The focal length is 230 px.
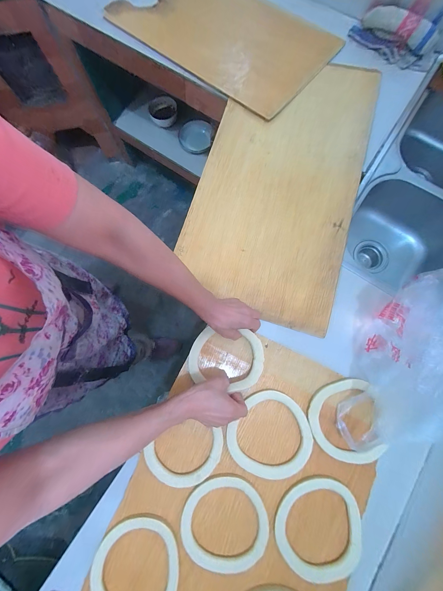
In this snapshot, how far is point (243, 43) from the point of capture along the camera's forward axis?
69.1cm

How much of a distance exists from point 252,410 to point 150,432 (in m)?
0.24

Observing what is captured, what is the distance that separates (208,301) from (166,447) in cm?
32.5

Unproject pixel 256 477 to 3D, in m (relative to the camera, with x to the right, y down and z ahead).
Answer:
(0.071, 0.368, 0.474)

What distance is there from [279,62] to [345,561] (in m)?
1.26

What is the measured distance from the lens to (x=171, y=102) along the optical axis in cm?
114.5

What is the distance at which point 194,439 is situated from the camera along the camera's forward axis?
0.48m

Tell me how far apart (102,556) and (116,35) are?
1.40m

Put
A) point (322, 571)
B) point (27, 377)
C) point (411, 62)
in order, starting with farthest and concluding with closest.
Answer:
1. point (411, 62)
2. point (322, 571)
3. point (27, 377)

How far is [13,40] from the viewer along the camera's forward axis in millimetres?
995

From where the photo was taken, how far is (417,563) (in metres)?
0.47

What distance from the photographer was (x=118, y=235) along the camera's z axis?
290 mm

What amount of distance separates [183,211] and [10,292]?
139.1cm

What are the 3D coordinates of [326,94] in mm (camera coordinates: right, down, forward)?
(321, -618, 699)

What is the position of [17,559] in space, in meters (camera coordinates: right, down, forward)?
(-0.981, 1.263, 1.090)

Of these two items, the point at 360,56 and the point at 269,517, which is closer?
the point at 269,517

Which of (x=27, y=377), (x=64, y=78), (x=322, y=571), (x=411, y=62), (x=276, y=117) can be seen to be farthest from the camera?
(x=64, y=78)

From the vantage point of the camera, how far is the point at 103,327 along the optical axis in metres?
0.60

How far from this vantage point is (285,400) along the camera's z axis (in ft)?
1.63

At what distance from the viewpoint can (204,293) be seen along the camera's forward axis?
1.366 ft

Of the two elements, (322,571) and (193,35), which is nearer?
(322,571)

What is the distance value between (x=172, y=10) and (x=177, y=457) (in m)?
1.38

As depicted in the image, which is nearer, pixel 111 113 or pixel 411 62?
pixel 411 62
